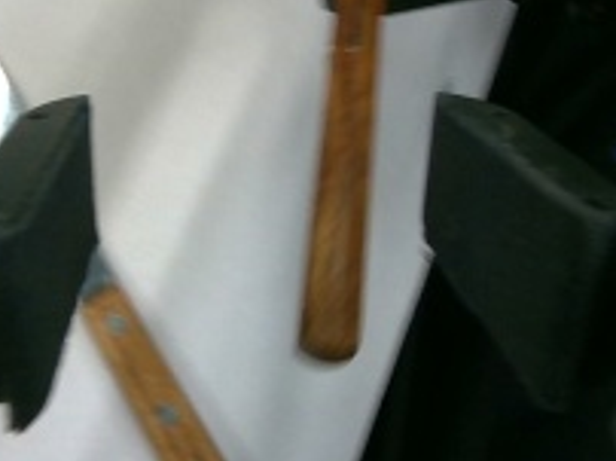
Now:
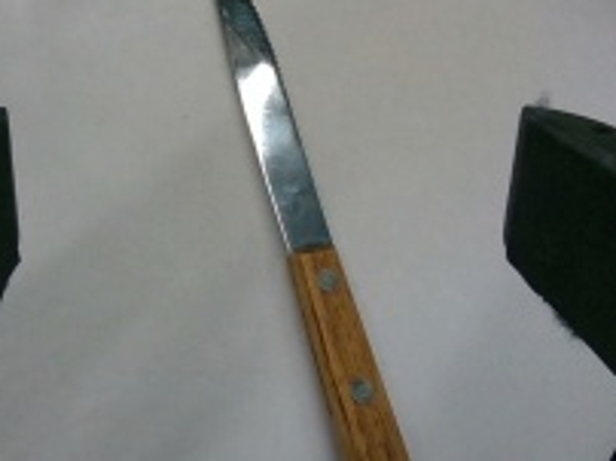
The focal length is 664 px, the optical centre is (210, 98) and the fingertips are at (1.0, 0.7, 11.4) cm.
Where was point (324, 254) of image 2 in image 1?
[110, 300]
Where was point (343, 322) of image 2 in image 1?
[138, 360]
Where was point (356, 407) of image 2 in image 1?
[163, 431]
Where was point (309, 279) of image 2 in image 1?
[100, 329]
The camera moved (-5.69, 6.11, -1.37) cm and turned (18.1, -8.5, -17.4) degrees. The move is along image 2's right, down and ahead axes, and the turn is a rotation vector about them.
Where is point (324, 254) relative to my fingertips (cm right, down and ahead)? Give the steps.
Match in image 1: (110, 300)
Lens distortion: small
Without the rotation = (110, 300) rotated by (-18.1, 8.5, 17.4) degrees = (103, 521)
Parallax in y = 521 - 254 = 267 px
Pixels from centre = 521 - 98 = 423 px
Depth = (focal length * move down - pixels from centre * move ahead) / parallax = (664 * 6.11 - 423 * (-1.37)) / 267 = (4057.04 - (-579.51)) / 267 = 4636.55 / 267 = 17.4 cm
Right of the camera = (x - centre x) * depth / focal length = (324 - 210) * 17.4 / 664 = 3.0 cm
Down from the camera = (y - centre y) * depth / focal length = (254 - 98) * 17.4 / 664 = 4.1 cm
From the fingertips = (right, down, depth) - fingertips = (3.0, 4.1, 17.4) - (1.0, 0.7, 11.4) = (2.0, 3.4, 6.0) cm
Between the fingers? no
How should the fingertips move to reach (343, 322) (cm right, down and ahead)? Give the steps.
Match in image 1: (138, 360)
Lens distortion: small
Without the rotation = (138, 360) rotated by (-18.1, 8.5, 17.4) degrees = (108, 610)
Parallax in y = 610 - 322 = 288 px
Pixels from centre = 610 - 98 = 512 px
Depth = (focal length * move down - pixels from centre * move ahead) / parallax = (664 * 6.11 - 512 * (-1.37)) / 288 = (4057.04 - (-701.44)) / 288 = 4758.48 / 288 = 16.5 cm
Right of the camera = (x - centre x) * depth / focal length = (343 - 210) * 16.5 / 664 = 3.3 cm
Down from the camera = (y - centre y) * depth / focal length = (322 - 98) * 16.5 / 664 = 5.6 cm
From the fingertips = (right, down, depth) - fingertips = (3.3, 5.6, 16.5) - (1.0, 0.7, 11.4) = (2.3, 4.9, 5.1) cm
Between the fingers? no
